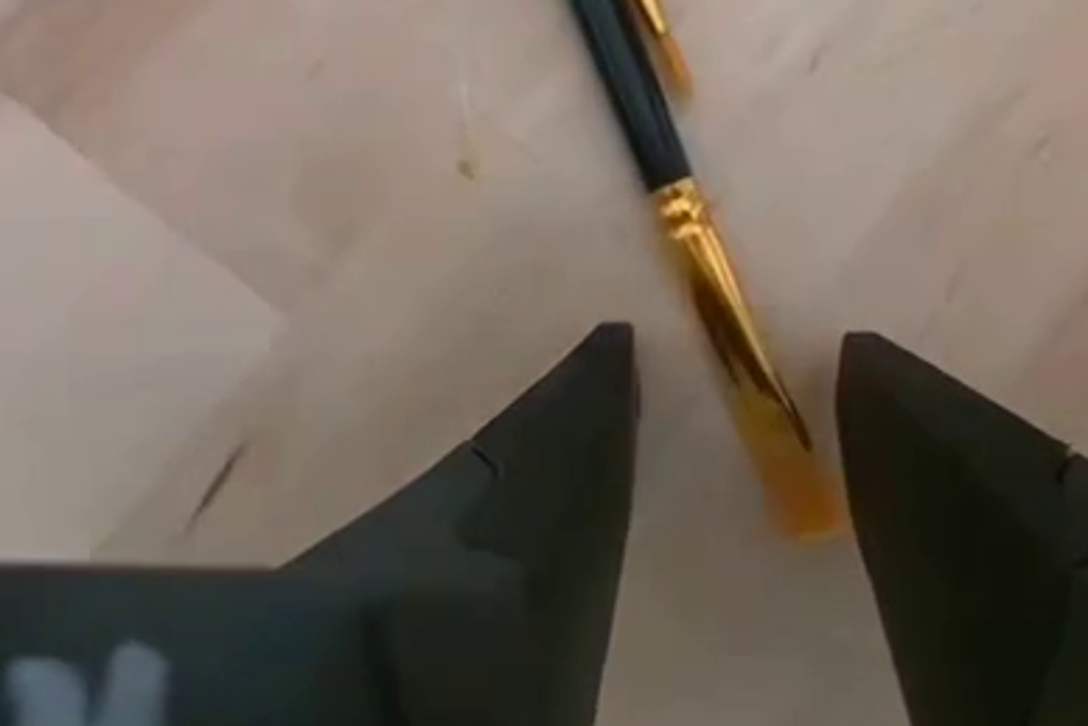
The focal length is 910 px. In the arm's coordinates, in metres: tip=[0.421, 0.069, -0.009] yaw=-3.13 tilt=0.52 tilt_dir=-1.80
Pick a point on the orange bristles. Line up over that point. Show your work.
Orange bristles: pixel (755, 399)
Spot straight below the gripper: (753, 430)
Offset right in the picture ≈ 0.000 m
Offset up in the picture ≈ 0.004 m
Picture right, in the arm's axes = (cos(yaw), sin(yaw)) = (cos(-3.13), sin(-3.13)) = (-1.000, -0.012)
Picture up, in the arm's axes = (-sin(yaw), cos(yaw)) = (0.012, -1.000)
Move = offset right × picture right + offset up × picture up = 0.000 × (-1.000, -0.012) + 0.004 × (0.012, -1.000) = (0.000, -0.004) m
New position = tip + move = (0.421, 0.069) + (0.000, -0.004) = (0.421, 0.065) m
Length of the move = √(0.000² + (-0.004)²) = 0.004 m
Lined up to begin with (within 0.02 m)? 0.004 < 0.02, so yes
